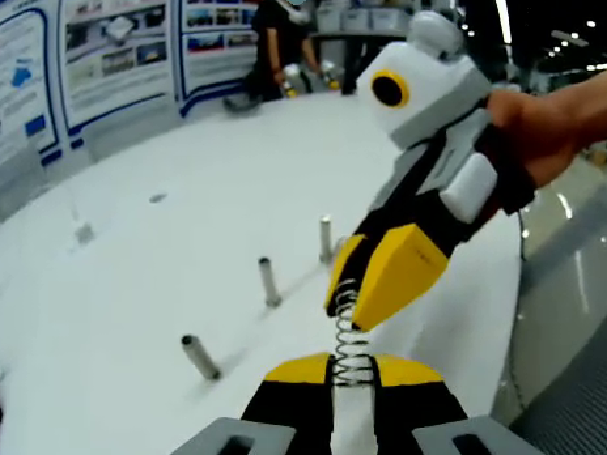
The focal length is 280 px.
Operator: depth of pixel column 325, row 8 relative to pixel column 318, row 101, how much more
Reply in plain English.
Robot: 87.4cm behind.
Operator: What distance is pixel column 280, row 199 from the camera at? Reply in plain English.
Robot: I'd say 46.1cm.
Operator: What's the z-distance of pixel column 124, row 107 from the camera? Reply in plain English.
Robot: About 163.4cm from the camera.
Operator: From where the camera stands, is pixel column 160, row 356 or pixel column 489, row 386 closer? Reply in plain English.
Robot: Pixel column 489, row 386 sits closer.
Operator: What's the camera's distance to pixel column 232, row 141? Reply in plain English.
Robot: About 76.6cm from the camera.
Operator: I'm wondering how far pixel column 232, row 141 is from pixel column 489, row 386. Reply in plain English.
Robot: About 80.0cm.
